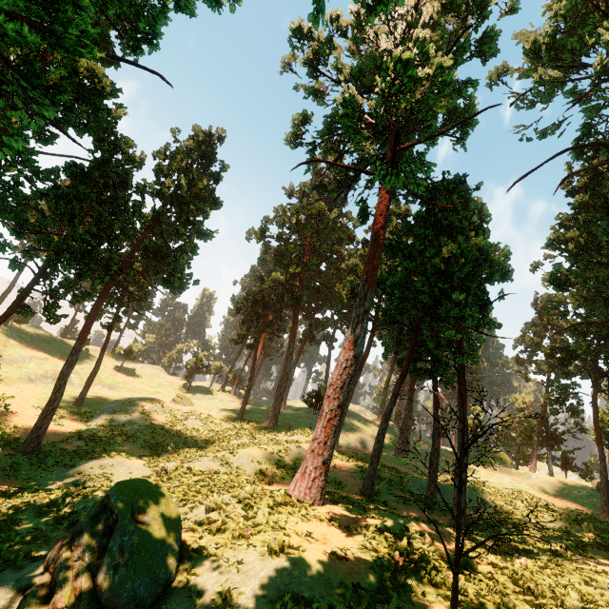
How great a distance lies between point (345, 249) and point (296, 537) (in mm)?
49321

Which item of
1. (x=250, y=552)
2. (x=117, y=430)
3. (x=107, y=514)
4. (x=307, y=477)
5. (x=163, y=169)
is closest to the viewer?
(x=107, y=514)

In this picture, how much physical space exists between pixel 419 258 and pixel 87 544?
20.3 metres

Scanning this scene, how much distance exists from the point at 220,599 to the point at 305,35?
25.2 m

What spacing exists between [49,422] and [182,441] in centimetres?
1060

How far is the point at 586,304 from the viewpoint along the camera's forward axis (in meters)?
24.0

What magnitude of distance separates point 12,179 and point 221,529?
26.1 metres

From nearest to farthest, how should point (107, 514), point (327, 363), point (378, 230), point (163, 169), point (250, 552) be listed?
point (107, 514) → point (250, 552) → point (378, 230) → point (163, 169) → point (327, 363)

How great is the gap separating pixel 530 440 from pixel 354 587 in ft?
187

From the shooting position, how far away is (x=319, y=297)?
48.7 metres

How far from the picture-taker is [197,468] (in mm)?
17828

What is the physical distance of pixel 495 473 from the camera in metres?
36.5

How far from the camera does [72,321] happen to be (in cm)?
6719

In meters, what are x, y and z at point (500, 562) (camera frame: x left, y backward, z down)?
(-6.90, -10.70, 9.07)

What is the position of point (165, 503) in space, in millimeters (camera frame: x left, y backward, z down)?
(4288, -9367, 6133)

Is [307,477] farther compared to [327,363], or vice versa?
[327,363]

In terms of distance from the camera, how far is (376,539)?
34.5ft

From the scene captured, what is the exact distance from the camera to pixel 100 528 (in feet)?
26.3

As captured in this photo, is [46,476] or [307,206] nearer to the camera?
[46,476]

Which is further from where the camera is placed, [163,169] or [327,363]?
[327,363]

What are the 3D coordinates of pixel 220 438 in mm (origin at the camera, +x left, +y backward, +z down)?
(8055, -29125, 12788)

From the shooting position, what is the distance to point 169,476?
16641 millimetres

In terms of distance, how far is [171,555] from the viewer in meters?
8.28
